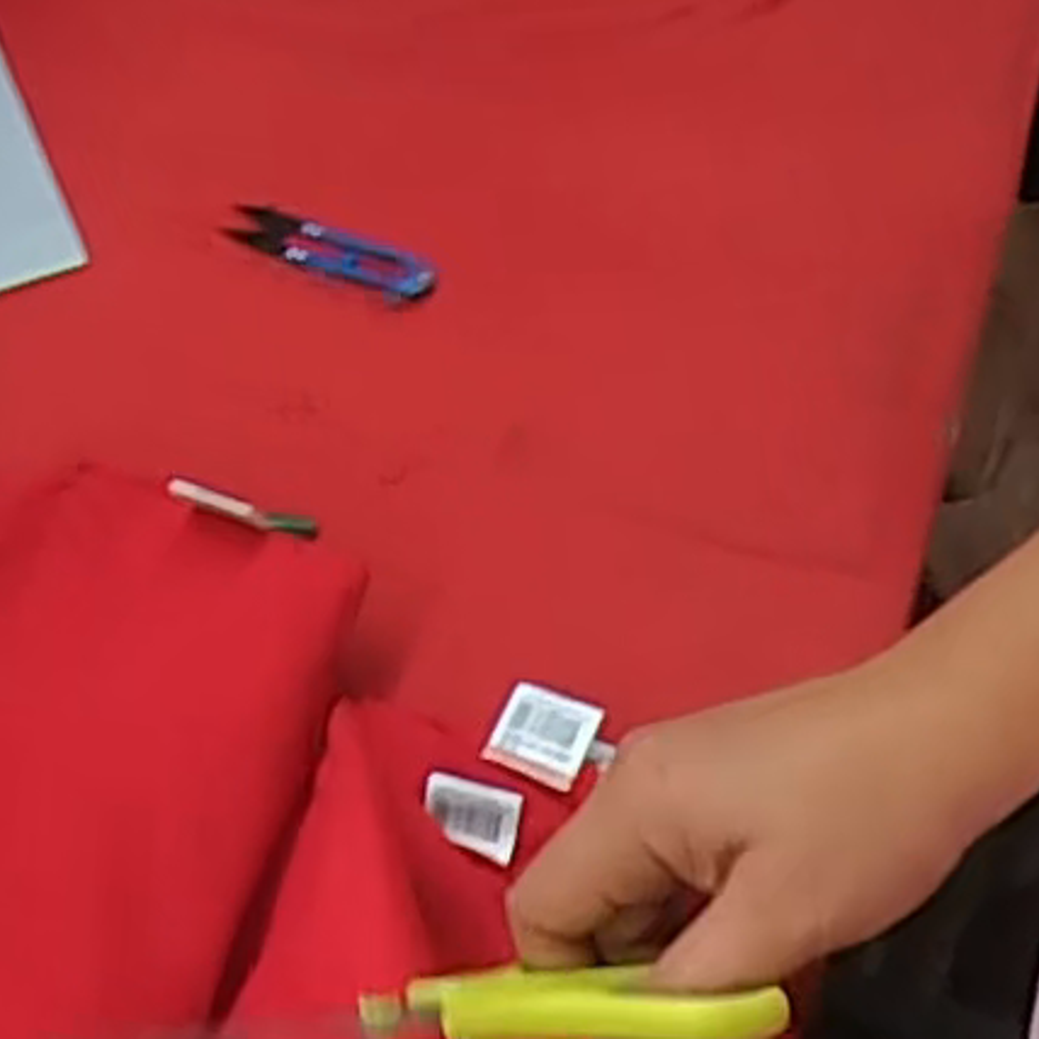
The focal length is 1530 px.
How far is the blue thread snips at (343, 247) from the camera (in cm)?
68.9
